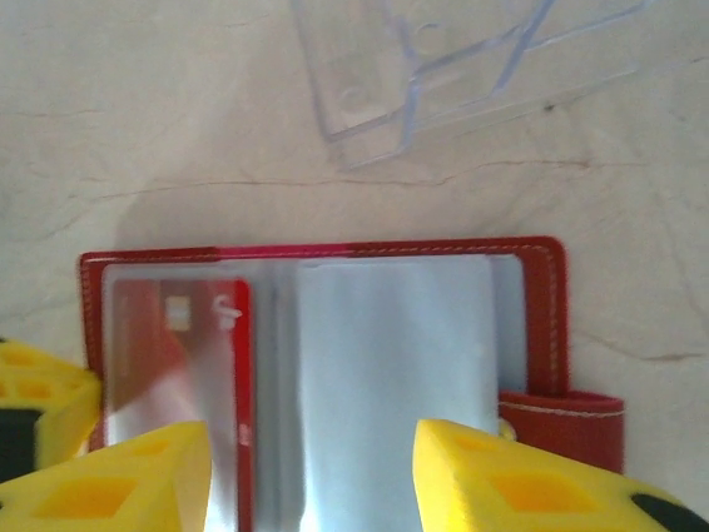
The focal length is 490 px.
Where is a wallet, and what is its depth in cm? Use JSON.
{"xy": [312, 352], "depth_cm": 14.4}
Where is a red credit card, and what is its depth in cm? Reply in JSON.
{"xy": [178, 334], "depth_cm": 15.8}
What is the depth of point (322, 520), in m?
0.14
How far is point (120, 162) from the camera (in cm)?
18.0
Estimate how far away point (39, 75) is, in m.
0.19
